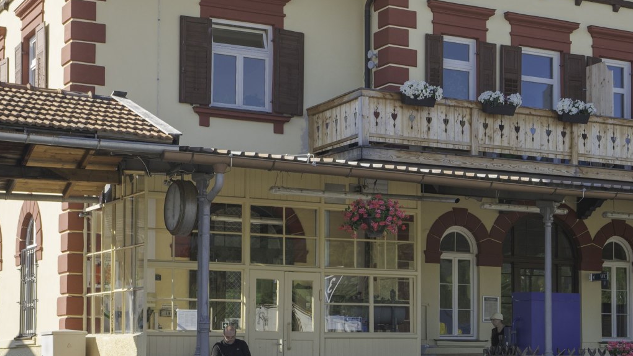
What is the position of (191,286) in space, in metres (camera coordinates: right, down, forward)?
(-1.69, 1.45, 18.39)

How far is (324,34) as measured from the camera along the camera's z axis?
2113cm

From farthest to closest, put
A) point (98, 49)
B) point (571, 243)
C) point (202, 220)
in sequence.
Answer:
point (571, 243) > point (98, 49) > point (202, 220)

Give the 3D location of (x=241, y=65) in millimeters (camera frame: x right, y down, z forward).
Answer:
(-1132, -1694, 20473)

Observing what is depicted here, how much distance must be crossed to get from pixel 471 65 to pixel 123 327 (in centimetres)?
736

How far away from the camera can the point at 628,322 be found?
23.5m

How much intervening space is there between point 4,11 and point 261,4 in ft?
17.9

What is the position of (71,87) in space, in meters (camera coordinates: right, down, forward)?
(-3.47, -1.28, 19.29)

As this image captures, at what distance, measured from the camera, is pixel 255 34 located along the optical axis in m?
20.6

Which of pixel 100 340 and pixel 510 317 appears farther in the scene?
pixel 510 317

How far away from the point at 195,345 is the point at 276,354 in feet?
4.61

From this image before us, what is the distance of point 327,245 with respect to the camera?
19562mm

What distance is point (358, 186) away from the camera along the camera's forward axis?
1947 cm

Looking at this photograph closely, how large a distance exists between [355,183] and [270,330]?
8.01 feet

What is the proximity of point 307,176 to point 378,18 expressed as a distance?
3039mm

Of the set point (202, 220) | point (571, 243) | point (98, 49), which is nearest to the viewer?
point (202, 220)

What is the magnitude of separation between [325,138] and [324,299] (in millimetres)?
2414

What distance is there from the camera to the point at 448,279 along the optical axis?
858 inches

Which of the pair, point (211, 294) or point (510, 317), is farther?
point (510, 317)

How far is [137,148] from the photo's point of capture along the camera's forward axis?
15545mm

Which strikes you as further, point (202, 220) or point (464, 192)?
point (464, 192)

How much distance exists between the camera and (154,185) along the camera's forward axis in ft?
59.9

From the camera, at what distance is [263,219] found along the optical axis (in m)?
19.1
